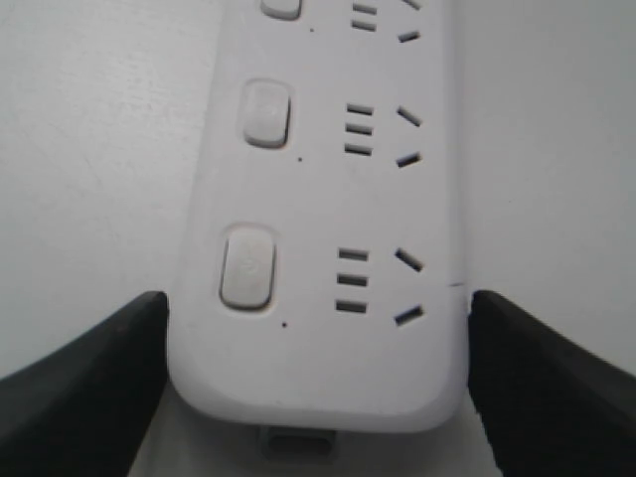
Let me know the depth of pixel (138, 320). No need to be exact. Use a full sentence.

Pixel (138, 320) is at a depth of 4 inches.

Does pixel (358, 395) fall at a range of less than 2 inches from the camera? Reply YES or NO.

NO

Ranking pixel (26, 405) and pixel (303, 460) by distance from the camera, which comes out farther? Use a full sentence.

In this photo, of pixel (26, 405) and pixel (303, 460), the more distant one is pixel (303, 460).

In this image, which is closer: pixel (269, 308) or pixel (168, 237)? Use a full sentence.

In the depth comparison of pixel (269, 308) and pixel (168, 237), the closer one is pixel (269, 308).

